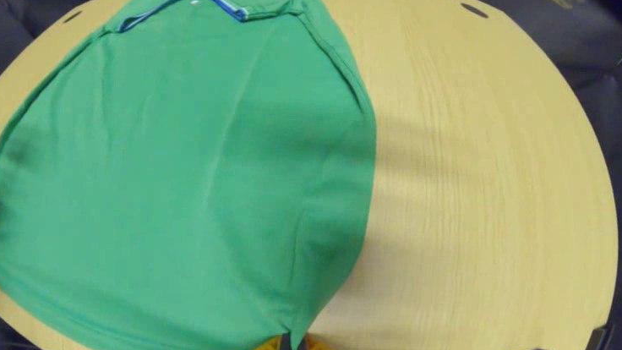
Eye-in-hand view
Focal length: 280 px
Between pixel (168, 123) and pixel (136, 278), which is at greater depth? Format: JSON
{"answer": "pixel (168, 123)"}
Give the depth of pixel (204, 279) relative to the camera. In metres, please. Format: JSON
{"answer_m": 0.13}
Can you tell how far pixel (114, 263) is from the camera? In metres, please. Format: JSON
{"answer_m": 0.13}
Tell me how far it is between pixel (114, 263) and pixel (136, 278). In metres, please. Format: JSON
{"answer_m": 0.02}
What depth does the camera see pixel (470, 71) at? In metres, please. Format: JSON
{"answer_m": 0.22}
How far away does pixel (86, 288) sit from the point where this was shot? In metres, please. Format: JSON
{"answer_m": 0.12}
camera to pixel (284, 249) distance pls
In metres, please. Format: JSON
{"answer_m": 0.14}
